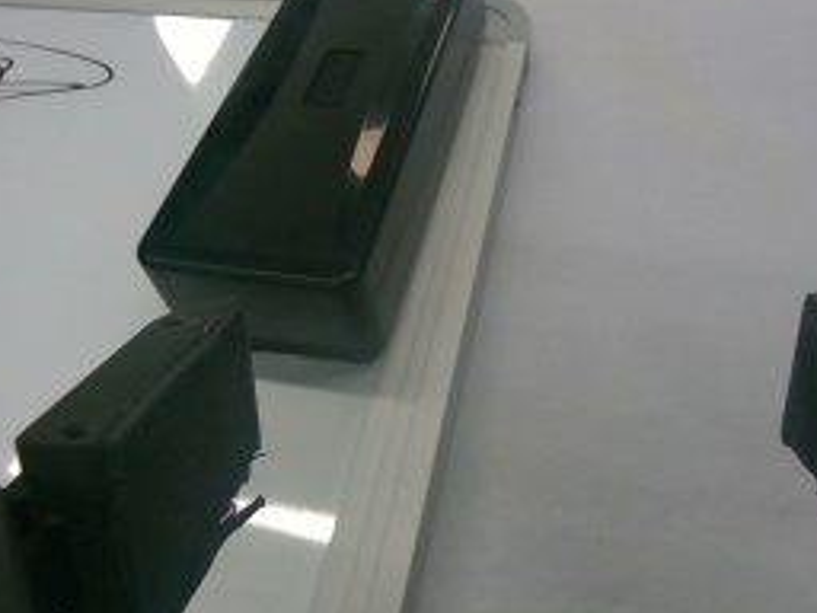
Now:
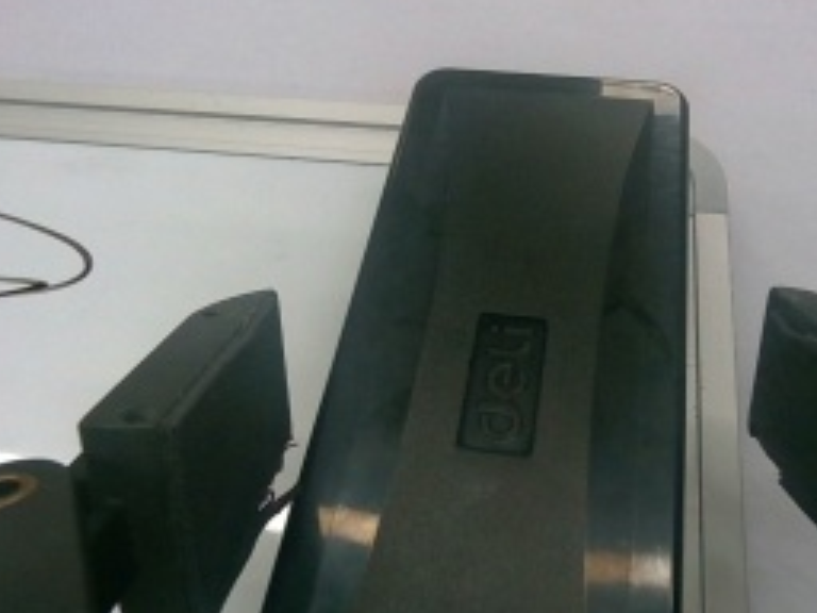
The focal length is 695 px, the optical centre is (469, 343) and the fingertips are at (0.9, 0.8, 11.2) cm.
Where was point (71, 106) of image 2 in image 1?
out of view
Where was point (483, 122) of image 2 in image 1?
out of view
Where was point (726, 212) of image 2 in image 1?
[527, 41]
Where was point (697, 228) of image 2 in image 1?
[505, 53]
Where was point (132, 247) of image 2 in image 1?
[139, 66]
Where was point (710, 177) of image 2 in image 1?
[518, 18]
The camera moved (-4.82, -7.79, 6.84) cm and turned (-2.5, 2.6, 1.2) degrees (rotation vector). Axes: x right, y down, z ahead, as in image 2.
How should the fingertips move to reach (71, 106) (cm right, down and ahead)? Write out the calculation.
Same point in image 1: out of view, so can't triangulate
Depth ≈ 17.0 cm
Right of the camera = (x − centre x) × depth / focal length = (71 − 469) × 17.0 / 695 = -9.7 cm
Down from the camera = (y − centre y) × depth / focal length = (106 − 343) × 17.0 / 695 = -5.8 cm
From the fingertips = (right, down, depth) − fingertips = (-9.7, -5.8, 17.0) − (0.9, 0.8, 11.2) = (-10.6, -6.6, 5.8) cm
Between the fingers? no
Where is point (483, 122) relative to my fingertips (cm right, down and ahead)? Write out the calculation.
Same point in image 1: out of view, so can't triangulate
Depth ≈ 12.1 cm
Right of the camera = (x − centre x) × depth / focal length = (483 − 469) × 12.1 / 695 = 0.2 cm
Down from the camera = (y − centre y) × depth / focal length = (122 − 343) × 12.1 / 695 = -3.8 cm
From the fingertips = (right, down, depth) − fingertips = (0.2, -3.8, 12.1) − (0.9, 0.8, 11.2) = (-0.7, -4.6, 0.9) cm
Between the fingers? no
